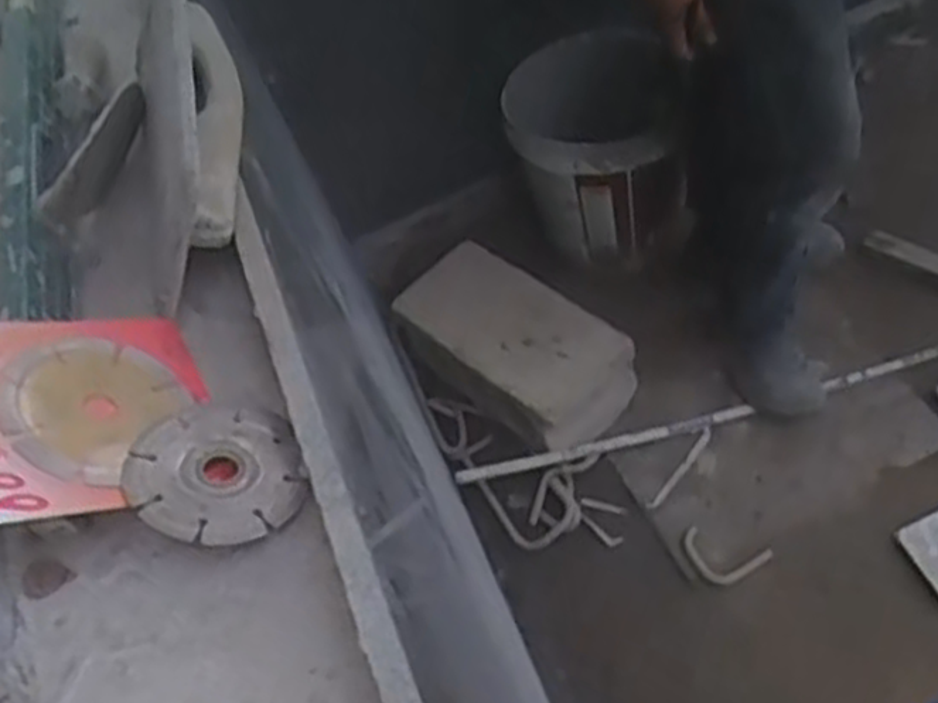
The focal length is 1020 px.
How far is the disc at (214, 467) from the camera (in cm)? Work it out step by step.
Opposite edges: (121, 475), (307, 476)
True span ~ 10.6 cm
Span in the image = sqrt((307 - 121)**2 + (476 - 475)**2) = 186 px
Distance = focal length * true span / span in the image = 1020 * 10.6 / 186 = 58.1 cm
